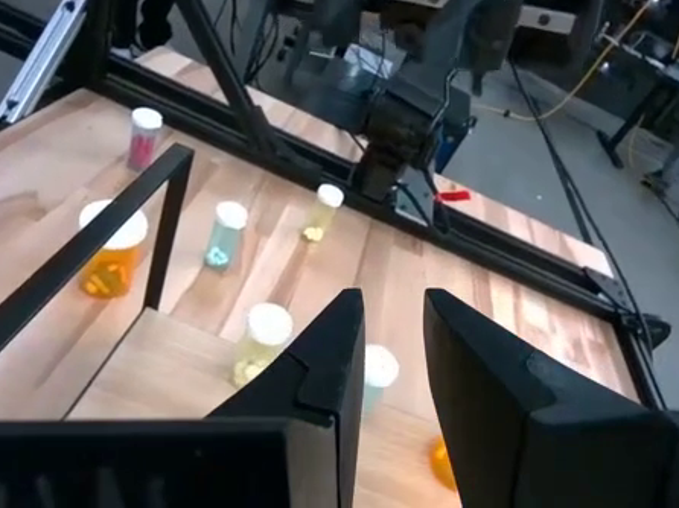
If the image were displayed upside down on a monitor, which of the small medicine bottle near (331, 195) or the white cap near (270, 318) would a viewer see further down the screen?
the small medicine bottle
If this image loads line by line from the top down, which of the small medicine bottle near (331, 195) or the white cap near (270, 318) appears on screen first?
the small medicine bottle
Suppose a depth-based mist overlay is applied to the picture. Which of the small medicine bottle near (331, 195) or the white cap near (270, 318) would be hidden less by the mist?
the white cap
